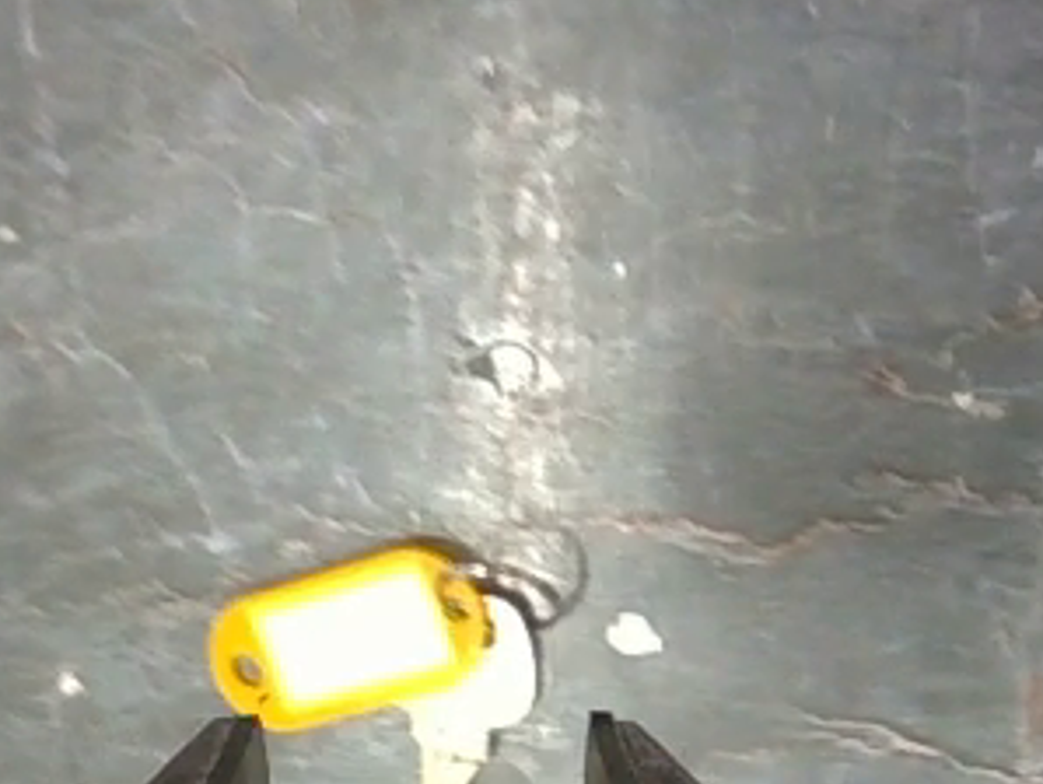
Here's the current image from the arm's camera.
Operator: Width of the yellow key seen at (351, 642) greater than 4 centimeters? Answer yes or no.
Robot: no
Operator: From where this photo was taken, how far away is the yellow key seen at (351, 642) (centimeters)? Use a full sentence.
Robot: From where the picture was taken, the yellow key seen at (351, 642) is about 22 centimeters away.
